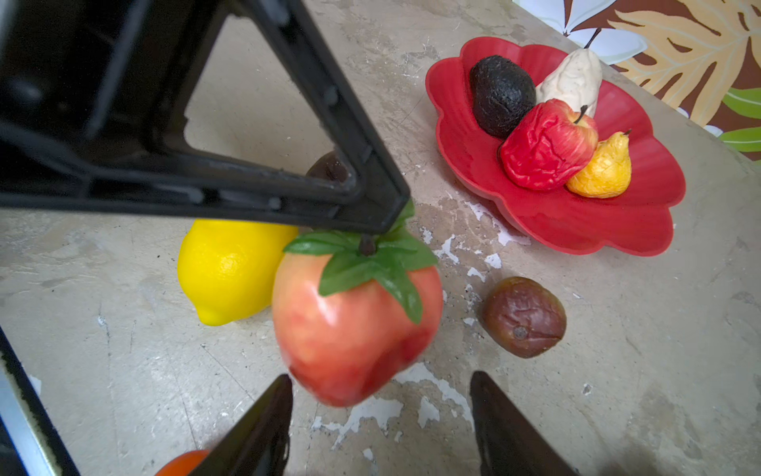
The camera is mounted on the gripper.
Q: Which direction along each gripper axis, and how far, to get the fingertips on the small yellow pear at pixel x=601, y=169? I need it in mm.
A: 209 mm right, 28 mm up and 185 mm forward
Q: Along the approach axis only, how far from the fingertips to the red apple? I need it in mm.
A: 176 mm
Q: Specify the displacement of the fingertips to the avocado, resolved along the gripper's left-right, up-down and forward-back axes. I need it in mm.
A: 122 mm right, 84 mm up and 232 mm forward
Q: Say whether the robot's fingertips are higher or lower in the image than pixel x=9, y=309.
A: lower
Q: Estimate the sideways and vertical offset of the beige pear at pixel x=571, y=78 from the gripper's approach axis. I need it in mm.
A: 190 mm right and 99 mm up
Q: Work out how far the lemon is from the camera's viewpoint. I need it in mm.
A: 147 mm
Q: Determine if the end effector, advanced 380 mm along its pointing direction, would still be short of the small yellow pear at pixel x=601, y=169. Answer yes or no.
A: no
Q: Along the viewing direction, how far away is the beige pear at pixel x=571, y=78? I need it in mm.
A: 260 mm
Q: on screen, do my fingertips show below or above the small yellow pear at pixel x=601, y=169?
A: below
